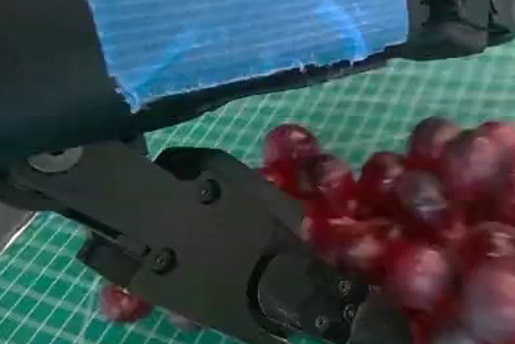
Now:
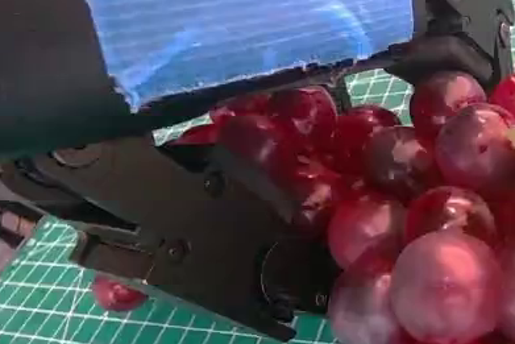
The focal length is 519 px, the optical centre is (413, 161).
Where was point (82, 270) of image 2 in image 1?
hidden
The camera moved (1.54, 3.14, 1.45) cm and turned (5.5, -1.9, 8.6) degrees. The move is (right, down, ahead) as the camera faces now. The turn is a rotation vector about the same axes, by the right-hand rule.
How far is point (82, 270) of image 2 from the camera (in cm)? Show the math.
Same point in image 1: hidden, so can't triangulate
Estimated depth ≈ 20.1 cm
